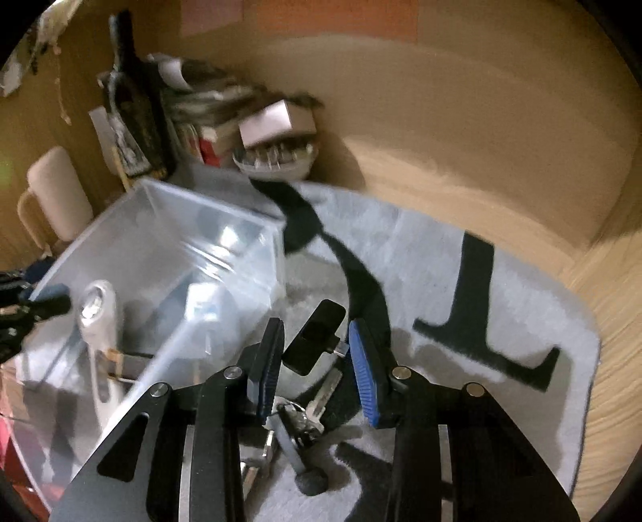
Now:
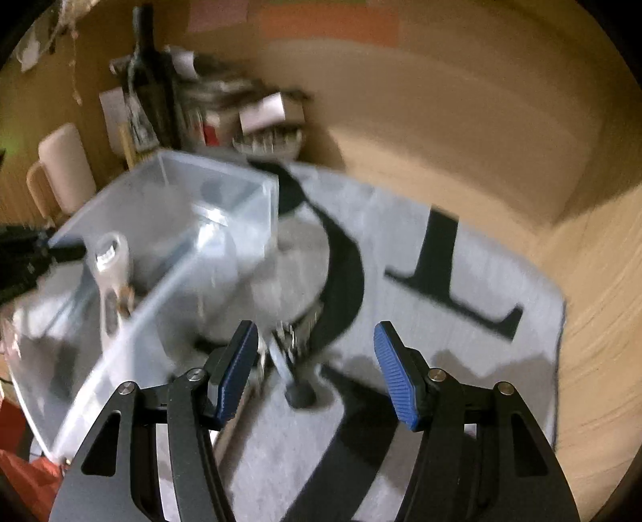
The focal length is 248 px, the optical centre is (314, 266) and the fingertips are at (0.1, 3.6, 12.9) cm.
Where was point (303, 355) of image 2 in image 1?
[316, 434]
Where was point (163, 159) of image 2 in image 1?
[150, 189]
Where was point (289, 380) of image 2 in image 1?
[299, 466]
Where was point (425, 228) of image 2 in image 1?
[459, 260]
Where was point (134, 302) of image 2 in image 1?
[123, 369]
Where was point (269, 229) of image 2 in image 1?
[274, 278]
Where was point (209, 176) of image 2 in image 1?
[199, 210]
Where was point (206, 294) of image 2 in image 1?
[203, 359]
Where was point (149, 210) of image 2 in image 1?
[139, 248]
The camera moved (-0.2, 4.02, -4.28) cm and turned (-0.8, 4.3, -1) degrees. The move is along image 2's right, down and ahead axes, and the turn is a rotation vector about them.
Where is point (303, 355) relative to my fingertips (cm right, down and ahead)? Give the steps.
Match in image 1: (316, 434)
Lens distortion: too large to triangulate
Depth by eye ≈ 18.0 cm
Right of the camera ≈ -0.9 cm
Down from the camera ≈ 6.8 cm
From the fingertips = (right, down, depth) - fingertips = (-0.9, 6.8, 18.0) - (0.1, 3.6, 12.9) = (-1.0, 3.2, 5.1) cm
Would the fingertips close on that exact spot? no
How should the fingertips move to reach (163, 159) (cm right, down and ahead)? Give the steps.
Match in image 1: (150, 189)
Lens distortion: large, but it has little effect on this depth
Without the rotation = (150, 189) rotated by (0.8, -4.3, 1) degrees = (122, 178)
Disparity in x = 122 - 163 = -41 px
Pixels from centre = 122 - 314 = -192 px
Depth = (focal length * move right - pixels from centre * move ahead) / disparity = (248 * (-0.2) - (-192) * (-4.28)) / (-41) = (-49.6 - 821.76) / (-41) = -871.36 / (-41) = 21.3 cm
Right of the camera ≈ -16.3 cm
Down from the camera ≈ -11.6 cm
From the fingertips = (right, down, depth) - fingertips = (-16.3, -11.6, 21.3) - (0.1, 3.6, 12.9) = (-16.4, -15.2, 8.4) cm
Would the fingertips close on that exact spot? no
